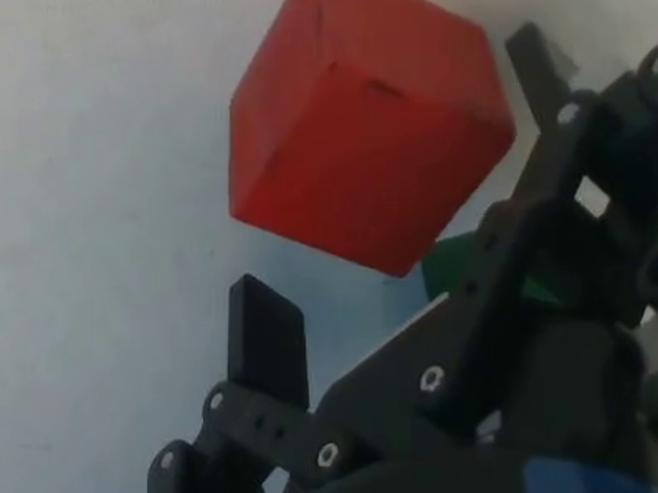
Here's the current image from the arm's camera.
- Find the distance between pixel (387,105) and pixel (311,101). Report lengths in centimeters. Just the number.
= 1.6
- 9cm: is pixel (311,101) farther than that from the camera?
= Yes.
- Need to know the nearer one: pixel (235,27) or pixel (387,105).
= pixel (387,105)
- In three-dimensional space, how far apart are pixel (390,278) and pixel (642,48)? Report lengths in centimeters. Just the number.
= 10.0
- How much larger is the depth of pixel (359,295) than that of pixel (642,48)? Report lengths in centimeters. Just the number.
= 5.3
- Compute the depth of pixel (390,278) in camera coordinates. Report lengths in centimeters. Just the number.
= 32.3
